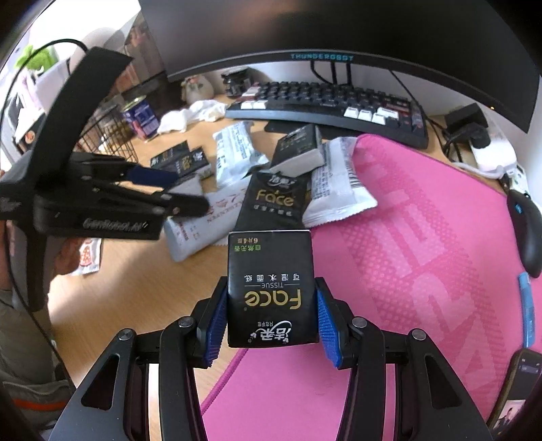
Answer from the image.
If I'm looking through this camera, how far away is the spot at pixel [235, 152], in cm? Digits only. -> 20.8
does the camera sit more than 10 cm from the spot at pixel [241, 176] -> yep
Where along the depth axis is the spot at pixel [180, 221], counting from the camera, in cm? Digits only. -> 17.2
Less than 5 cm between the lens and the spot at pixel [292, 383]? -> nope
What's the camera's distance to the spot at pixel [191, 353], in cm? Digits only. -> 6.2
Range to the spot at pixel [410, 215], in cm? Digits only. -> 14.9
